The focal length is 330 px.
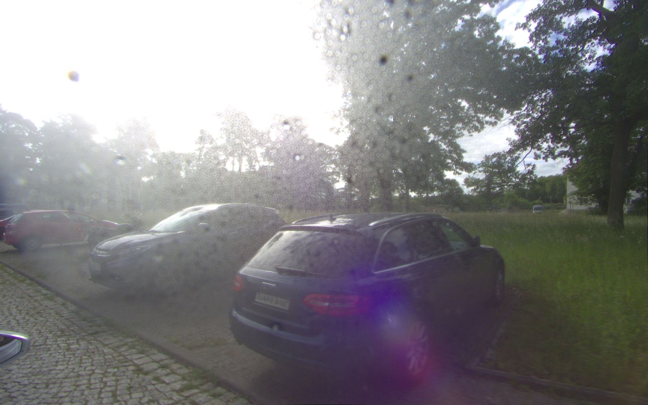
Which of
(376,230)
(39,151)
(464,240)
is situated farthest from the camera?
(39,151)

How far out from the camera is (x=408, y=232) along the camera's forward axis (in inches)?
128

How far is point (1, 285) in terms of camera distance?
655 cm

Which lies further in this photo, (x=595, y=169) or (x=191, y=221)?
(x=595, y=169)

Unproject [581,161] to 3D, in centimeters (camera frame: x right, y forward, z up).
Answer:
(2854, 3681, 507)

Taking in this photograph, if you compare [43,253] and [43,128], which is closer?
[43,253]

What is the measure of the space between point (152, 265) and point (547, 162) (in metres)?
50.0

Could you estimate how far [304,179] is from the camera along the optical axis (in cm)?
6107

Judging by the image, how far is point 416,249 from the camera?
318 cm

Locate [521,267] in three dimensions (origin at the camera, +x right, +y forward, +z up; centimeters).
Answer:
(373, 627, -107)

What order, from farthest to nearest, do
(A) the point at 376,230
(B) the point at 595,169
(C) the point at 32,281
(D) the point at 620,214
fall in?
(B) the point at 595,169 > (D) the point at 620,214 > (C) the point at 32,281 > (A) the point at 376,230

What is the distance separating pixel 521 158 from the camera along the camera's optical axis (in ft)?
57.1

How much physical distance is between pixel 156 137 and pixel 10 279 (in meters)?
57.4

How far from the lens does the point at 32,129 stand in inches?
1785

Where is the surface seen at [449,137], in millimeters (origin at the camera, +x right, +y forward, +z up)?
(10299, 27291, 5665)

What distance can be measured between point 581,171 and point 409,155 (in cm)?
2046

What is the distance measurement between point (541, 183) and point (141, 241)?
17.1 meters

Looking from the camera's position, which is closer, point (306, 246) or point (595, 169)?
point (306, 246)

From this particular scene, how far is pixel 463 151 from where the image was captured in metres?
27.7

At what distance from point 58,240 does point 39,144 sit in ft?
142

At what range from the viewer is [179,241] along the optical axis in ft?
19.7

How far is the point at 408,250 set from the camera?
310 centimetres

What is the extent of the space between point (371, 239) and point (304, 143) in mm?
56935
